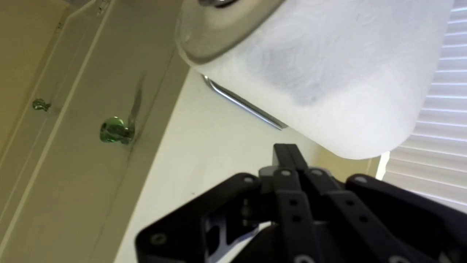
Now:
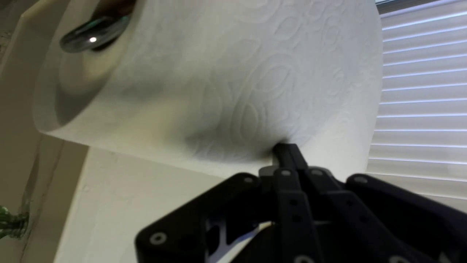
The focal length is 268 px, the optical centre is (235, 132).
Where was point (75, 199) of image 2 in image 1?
[172, 118]
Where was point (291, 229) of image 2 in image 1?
on the gripper
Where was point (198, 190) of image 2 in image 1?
[254, 136]
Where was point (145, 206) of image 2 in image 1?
[215, 137]
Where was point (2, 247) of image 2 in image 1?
[112, 151]
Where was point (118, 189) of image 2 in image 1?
[199, 118]
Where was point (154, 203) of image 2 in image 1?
[221, 136]
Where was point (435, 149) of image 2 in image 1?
out of view
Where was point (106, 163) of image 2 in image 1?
[194, 96]
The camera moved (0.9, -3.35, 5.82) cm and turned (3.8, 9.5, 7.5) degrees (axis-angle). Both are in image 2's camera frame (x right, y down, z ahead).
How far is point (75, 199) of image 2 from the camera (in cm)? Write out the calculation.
Same point in image 1: (172, 118)
Lens distortion: small
Corrected for the turn = (172, 118) rotated by (-3.8, -9.5, -7.5) degrees = (123, 147)
Parallax in y = 147 − 199 = -52 px
Pixels from centre = 147 − 132 = 15 px
Depth = (focal length × move down − pixels from centre × move ahead) / parallax = (268 × (-3.35) − 15 × 5.82) / (-52) = (-897.8 − 87.3) / (-52) = -985.1 / (-52) = 18.9 cm
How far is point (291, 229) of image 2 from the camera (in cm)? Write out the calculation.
Same point in image 1: it moves with the camera, so can't triangulate
Depth ≈ 8.2 cm
